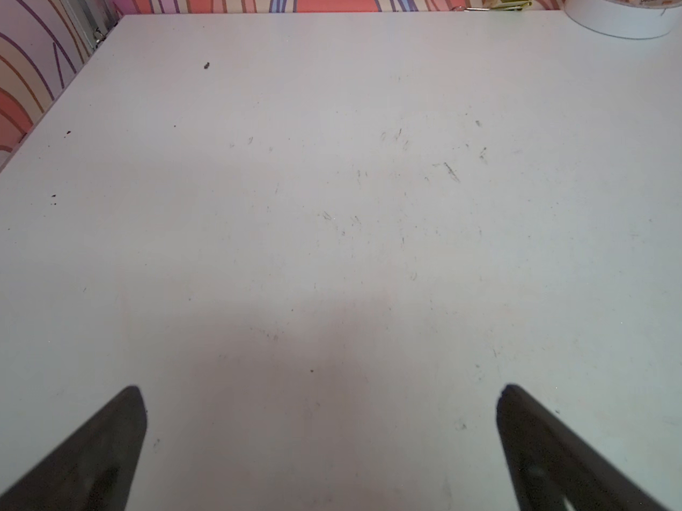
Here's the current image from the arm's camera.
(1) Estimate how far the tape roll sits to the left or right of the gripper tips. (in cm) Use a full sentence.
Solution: In the left-right direction, the tape roll is displaced from the claw by 27.0 centimeters right.
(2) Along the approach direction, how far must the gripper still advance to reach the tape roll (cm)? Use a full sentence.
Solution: The approach-axis offset between the TCP and the tape roll is 27.7 centimeters.
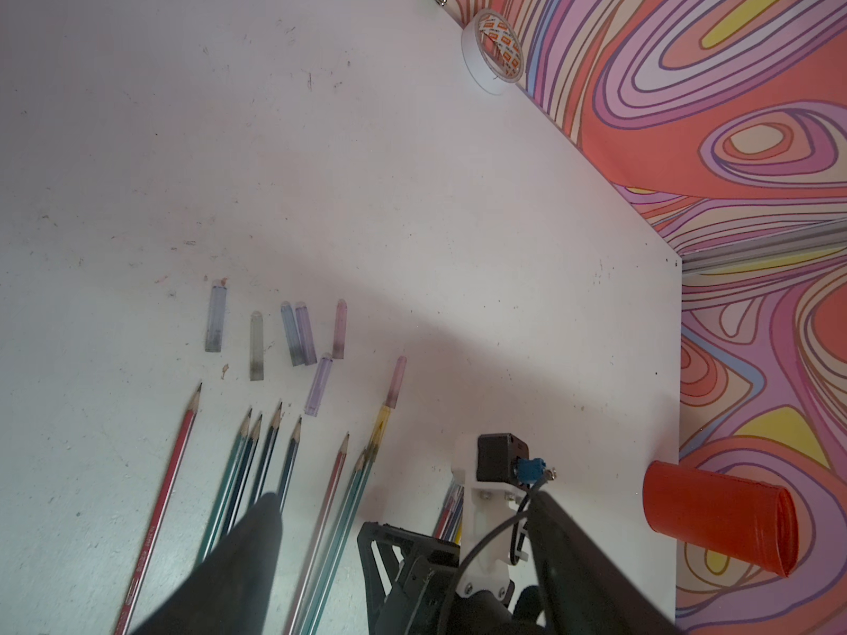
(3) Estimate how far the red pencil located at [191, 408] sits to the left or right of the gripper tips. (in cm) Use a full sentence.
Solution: In the left-right direction, the red pencil located at [191, 408] is displaced from the claw by 15.0 centimeters left.
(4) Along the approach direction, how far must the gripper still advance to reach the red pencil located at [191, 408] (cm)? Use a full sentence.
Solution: The approach-axis offset between the TCP and the red pencil located at [191, 408] is 13.4 centimeters.
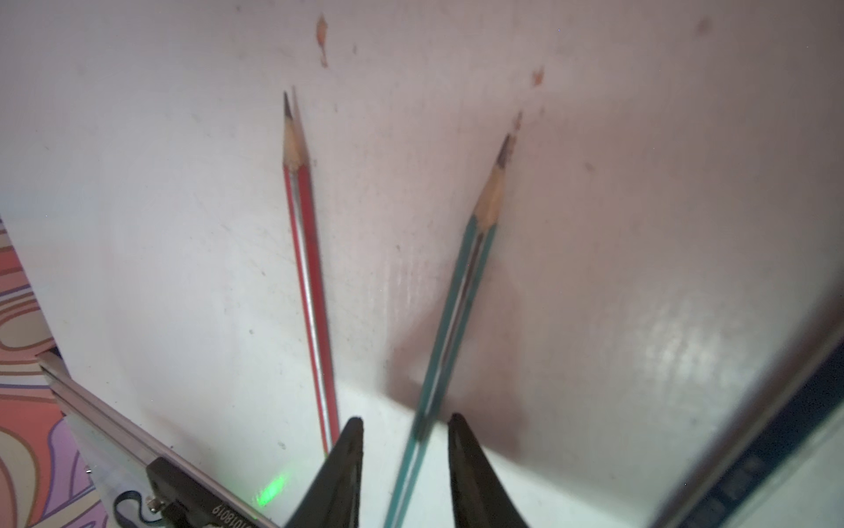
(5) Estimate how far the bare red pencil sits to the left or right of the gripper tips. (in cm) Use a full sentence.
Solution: In the left-right direction, the bare red pencil is displaced from the claw by 3.6 centimeters left.
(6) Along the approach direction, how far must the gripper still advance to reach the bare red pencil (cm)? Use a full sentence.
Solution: The approach-axis offset between the TCP and the bare red pencil is 3.3 centimeters.
